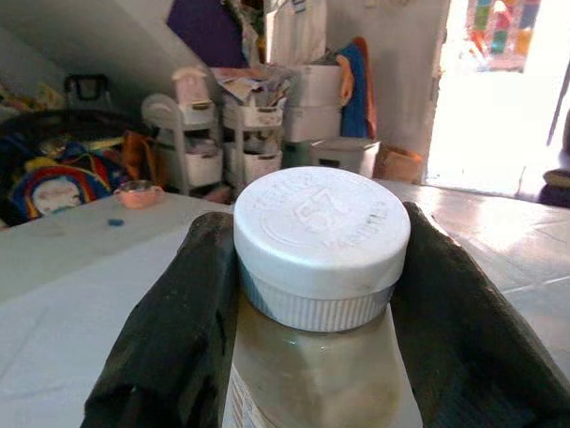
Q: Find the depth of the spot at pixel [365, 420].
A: About 8.4 centimetres.
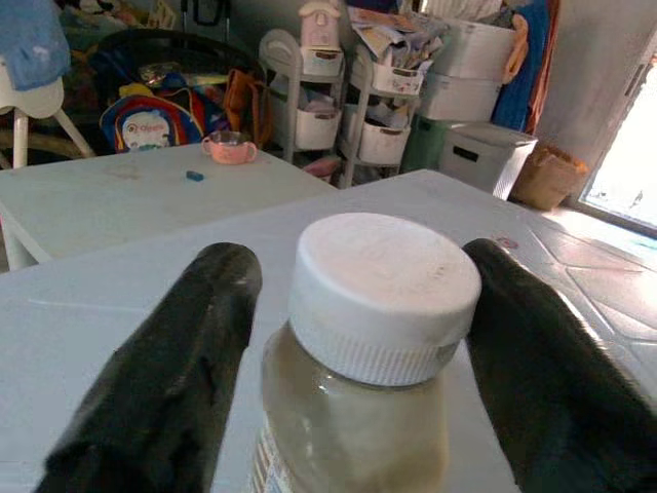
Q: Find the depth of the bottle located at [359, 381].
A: About 7.5 centimetres.
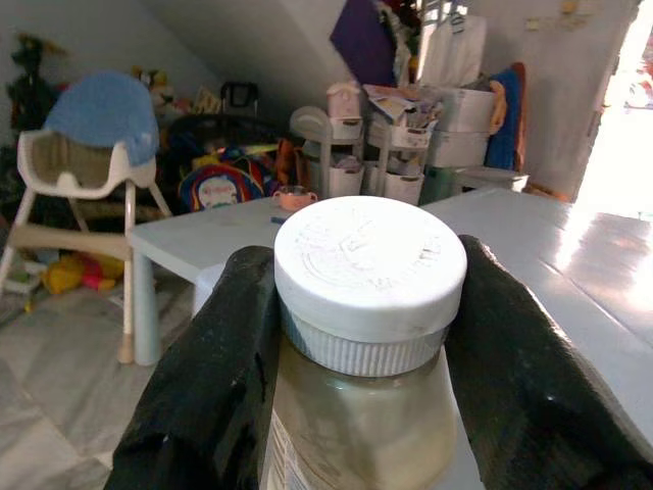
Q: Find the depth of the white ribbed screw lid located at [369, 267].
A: About 7.2 centimetres.
